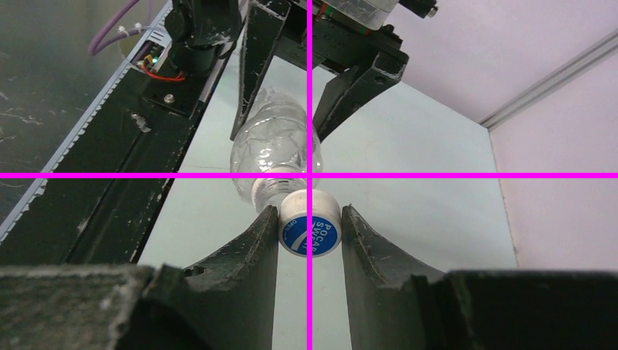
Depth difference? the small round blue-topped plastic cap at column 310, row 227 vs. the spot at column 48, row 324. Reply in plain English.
by 104 mm
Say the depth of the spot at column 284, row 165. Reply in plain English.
Estimated at 172 mm.
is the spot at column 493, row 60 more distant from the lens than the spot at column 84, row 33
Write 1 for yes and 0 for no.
1
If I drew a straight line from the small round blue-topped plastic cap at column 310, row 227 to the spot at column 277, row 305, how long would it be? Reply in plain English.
Roughly 317 mm in a straight line.
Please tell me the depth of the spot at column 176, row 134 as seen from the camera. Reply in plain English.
Roughly 455 mm from the viewpoint.
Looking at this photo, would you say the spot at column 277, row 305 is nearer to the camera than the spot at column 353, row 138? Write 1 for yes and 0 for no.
1
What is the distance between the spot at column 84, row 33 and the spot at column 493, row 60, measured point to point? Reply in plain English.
Close to 839 mm.
